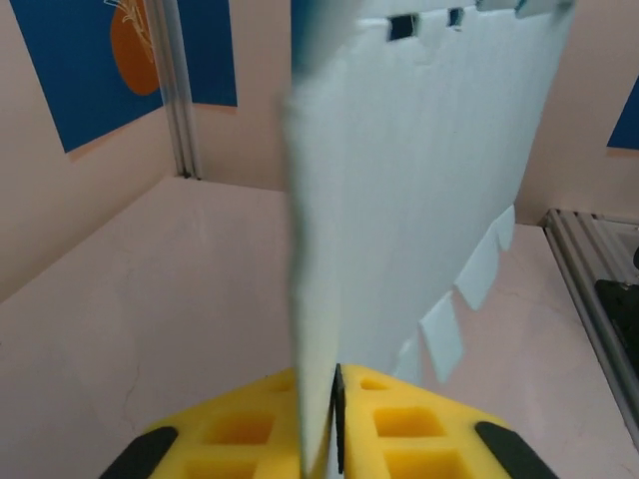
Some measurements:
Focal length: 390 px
Where along the depth axis is the spot at (12,239), counting from the camera (cm)? Format: JSON
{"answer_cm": 49.3}
how far apart the spot at (212,354) and the spot at (12,239)
Answer in cm. Format: JSON
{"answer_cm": 30.8}
how far away is the spot at (129,437) from the camera in this shot
Answer in cm. Format: JSON
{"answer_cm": 34.7}
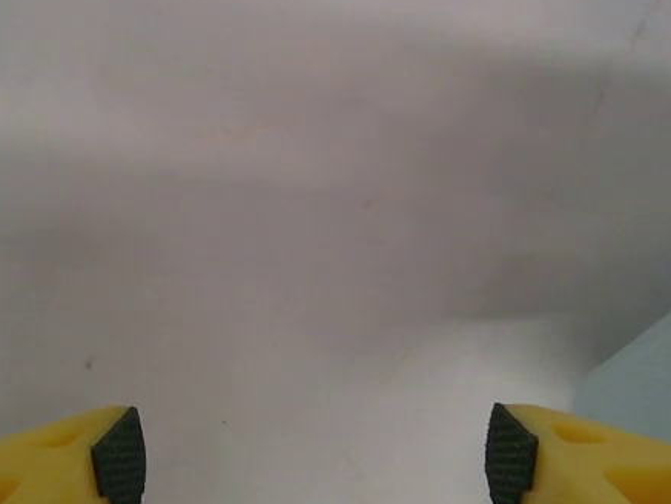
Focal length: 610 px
Where along the depth axis is the spot at (656,238), counting from the camera (cm)? Format: JSON
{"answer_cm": 26.2}
how far apart the spot at (197,100) and the spot at (128,120)
Answer in cm. Format: JSON
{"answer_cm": 2.3}
how far away is the spot at (128,120) from the camera in this shot
Answer in cm. Format: JSON
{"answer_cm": 17.4}
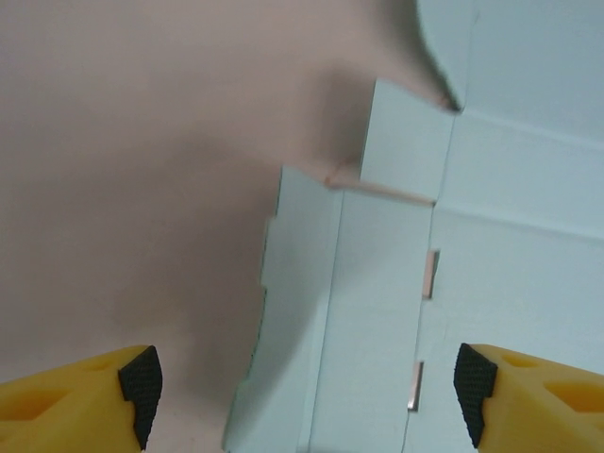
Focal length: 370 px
Where along the depth axis is the spot at (484,314), counting from the camera (cm)? Format: JSON
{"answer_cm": 15.7}
how far apart the spot at (201,318) and the spot at (484,314)
Answer in cm. Format: JSON
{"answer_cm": 11.6}
how far away is the spot at (201,318) from the camera in this shot
Answer in cm. Format: JSON
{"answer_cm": 13.1}
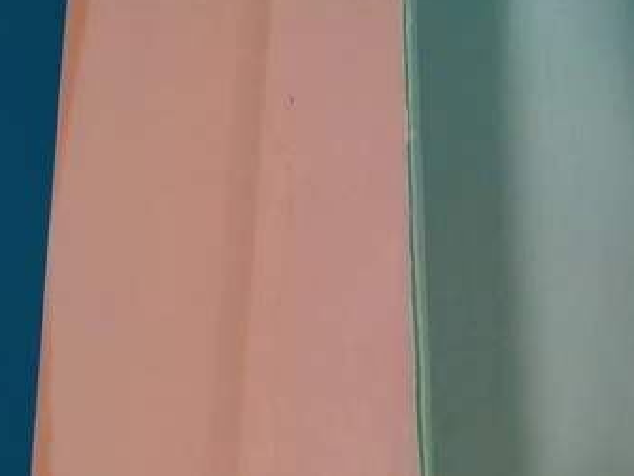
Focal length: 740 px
Where along the depth axis is the spot at (144,327), counting from the camera (cm)? Format: JSON
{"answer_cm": 50.2}
how far apart the spot at (40,225) and the spot at (83,305)
Answer in cm. Format: JSON
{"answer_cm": 5.5}
how far away is the spot at (40,225) from the camera in this shot
Answer in cm. Format: JSON
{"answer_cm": 48.3}
